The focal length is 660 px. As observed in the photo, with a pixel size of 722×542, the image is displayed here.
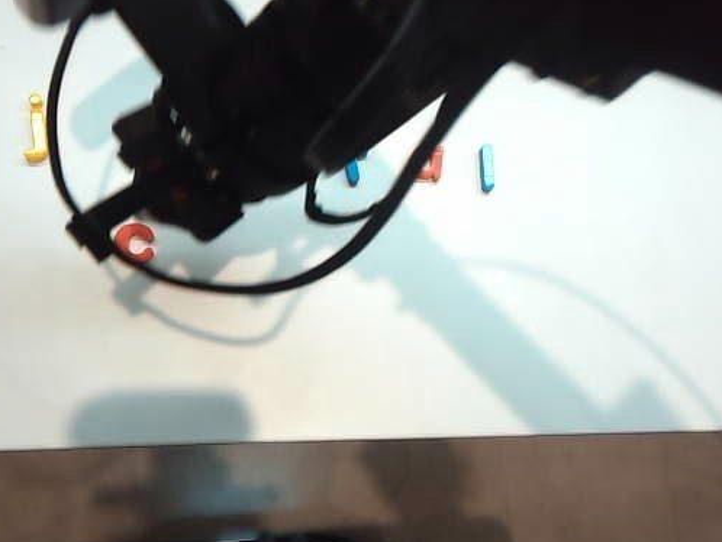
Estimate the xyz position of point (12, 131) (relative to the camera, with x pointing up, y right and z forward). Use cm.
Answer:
(8.2, -20.5, 38.7)

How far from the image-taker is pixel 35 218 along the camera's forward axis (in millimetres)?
376

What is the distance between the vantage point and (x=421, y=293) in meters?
0.406

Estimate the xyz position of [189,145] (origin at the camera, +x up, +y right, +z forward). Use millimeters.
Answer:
(48, -66, 255)

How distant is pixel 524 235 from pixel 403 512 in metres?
0.712

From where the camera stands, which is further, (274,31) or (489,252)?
(489,252)

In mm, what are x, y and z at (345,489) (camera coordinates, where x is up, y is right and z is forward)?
(-340, -24, 1014)

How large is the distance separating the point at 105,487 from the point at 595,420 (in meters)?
0.873

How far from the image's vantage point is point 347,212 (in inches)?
16.24

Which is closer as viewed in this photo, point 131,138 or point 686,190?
point 131,138

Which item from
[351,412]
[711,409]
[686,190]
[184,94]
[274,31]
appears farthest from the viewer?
[686,190]

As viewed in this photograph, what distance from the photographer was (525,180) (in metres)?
0.442

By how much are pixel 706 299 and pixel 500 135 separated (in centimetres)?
17.3

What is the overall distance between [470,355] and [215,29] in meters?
0.242

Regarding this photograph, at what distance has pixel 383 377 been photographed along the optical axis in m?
0.387

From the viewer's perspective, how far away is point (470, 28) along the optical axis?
152 millimetres

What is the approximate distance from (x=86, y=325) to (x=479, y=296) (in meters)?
0.233

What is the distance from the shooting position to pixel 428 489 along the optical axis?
3.376 ft

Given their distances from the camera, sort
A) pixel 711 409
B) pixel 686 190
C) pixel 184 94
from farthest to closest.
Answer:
pixel 686 190 → pixel 711 409 → pixel 184 94

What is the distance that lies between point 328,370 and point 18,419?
0.169 m

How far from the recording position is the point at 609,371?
0.415 m

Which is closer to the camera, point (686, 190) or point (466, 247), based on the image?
point (466, 247)

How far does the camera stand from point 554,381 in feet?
1.332
